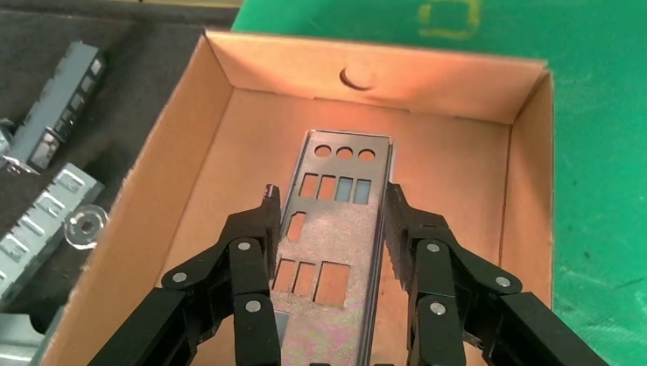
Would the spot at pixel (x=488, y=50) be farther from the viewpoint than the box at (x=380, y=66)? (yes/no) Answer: Yes
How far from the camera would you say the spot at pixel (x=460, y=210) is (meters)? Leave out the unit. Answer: 0.195
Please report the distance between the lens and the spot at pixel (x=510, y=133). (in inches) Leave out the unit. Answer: 8.2
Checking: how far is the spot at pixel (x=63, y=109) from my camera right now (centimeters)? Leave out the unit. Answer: 31.6
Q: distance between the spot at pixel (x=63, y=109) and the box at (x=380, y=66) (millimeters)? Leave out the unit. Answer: 275
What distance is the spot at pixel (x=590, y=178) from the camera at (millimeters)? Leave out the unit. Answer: 194
